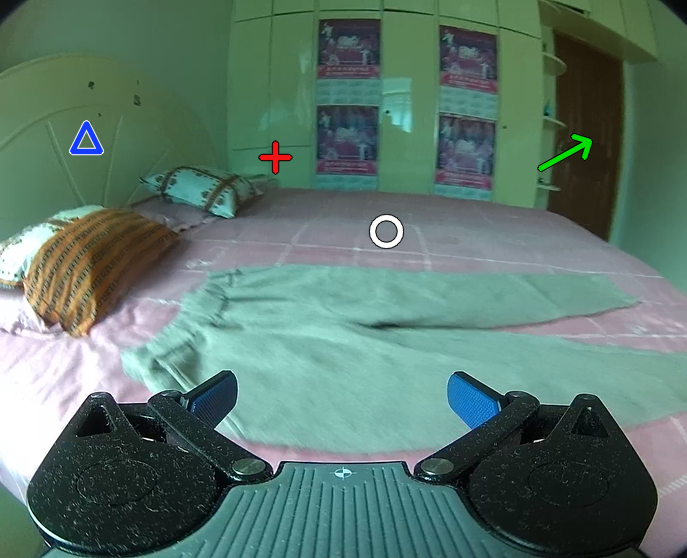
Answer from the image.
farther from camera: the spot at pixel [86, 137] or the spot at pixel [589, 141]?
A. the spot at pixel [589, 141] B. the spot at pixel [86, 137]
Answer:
A
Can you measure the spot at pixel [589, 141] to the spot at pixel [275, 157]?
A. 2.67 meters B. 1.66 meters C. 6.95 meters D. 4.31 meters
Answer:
A
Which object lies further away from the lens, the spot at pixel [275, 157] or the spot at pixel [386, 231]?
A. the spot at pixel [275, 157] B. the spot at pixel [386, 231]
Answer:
A
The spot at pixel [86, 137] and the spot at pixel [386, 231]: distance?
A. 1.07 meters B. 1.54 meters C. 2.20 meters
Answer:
A
